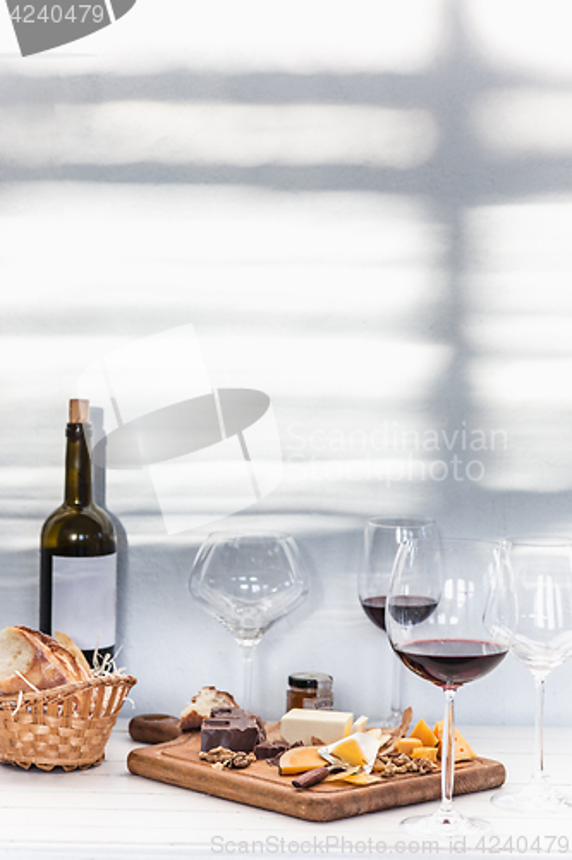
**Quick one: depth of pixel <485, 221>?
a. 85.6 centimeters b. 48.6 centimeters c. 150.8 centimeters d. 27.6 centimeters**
c.

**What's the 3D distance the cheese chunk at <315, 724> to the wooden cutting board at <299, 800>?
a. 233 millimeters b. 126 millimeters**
b.

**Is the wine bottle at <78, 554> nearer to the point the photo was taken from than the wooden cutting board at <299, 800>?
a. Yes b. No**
b.

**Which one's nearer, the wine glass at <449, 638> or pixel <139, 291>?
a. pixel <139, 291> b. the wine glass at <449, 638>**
b.

